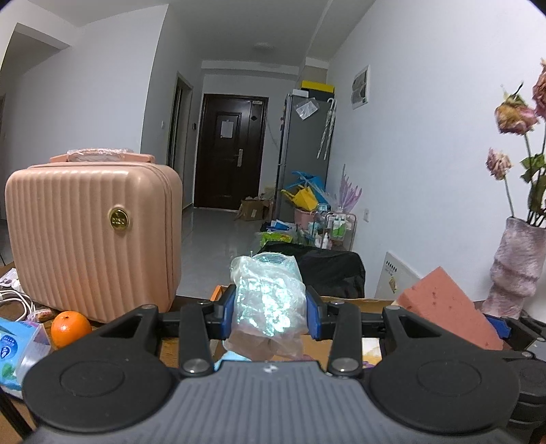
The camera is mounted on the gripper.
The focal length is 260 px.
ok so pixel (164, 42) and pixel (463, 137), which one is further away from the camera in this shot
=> pixel (164, 42)
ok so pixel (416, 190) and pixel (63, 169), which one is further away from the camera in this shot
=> pixel (416, 190)
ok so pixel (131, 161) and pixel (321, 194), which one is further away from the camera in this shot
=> pixel (321, 194)
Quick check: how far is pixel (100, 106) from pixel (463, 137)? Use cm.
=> 298.3
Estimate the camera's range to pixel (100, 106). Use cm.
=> 199.8
